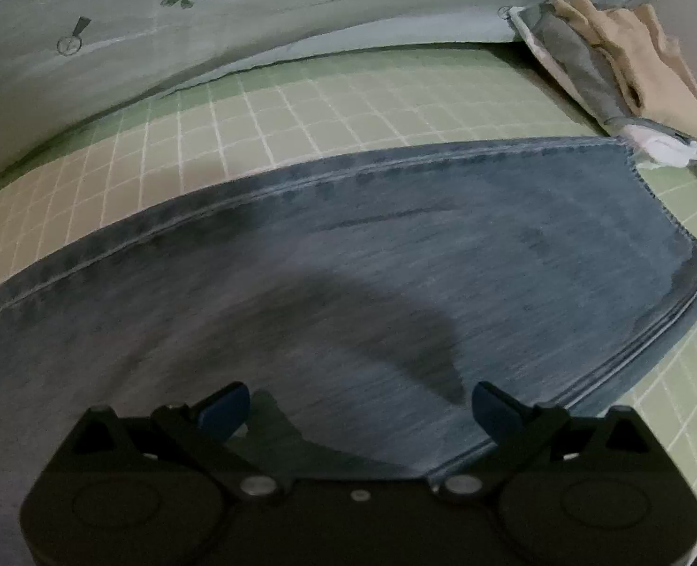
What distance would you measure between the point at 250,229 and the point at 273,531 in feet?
0.567

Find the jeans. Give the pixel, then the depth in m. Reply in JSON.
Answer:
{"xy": [403, 264], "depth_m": 0.186}

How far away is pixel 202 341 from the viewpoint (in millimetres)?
158

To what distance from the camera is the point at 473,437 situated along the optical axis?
135 millimetres

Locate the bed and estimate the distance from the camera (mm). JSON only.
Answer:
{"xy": [337, 113], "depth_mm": 300}

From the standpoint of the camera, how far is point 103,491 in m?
0.043

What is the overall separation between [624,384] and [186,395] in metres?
0.230

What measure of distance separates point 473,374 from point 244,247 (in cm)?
13.8

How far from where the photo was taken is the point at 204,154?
26.1 centimetres

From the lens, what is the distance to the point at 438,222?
20.6 centimetres

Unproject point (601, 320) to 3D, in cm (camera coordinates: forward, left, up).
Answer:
(17.6, -15.8, -2.2)

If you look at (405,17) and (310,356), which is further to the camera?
(405,17)

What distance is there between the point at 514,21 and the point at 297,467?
60.4cm

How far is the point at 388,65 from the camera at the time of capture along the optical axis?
1.244 ft

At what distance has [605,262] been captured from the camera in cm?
20.4

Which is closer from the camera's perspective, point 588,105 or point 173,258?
point 173,258

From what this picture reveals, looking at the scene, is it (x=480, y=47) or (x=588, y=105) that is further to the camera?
(x=480, y=47)

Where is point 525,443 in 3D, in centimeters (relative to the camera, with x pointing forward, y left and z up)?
(6.4, -3.9, -3.6)

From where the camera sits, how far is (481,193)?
0.226 metres
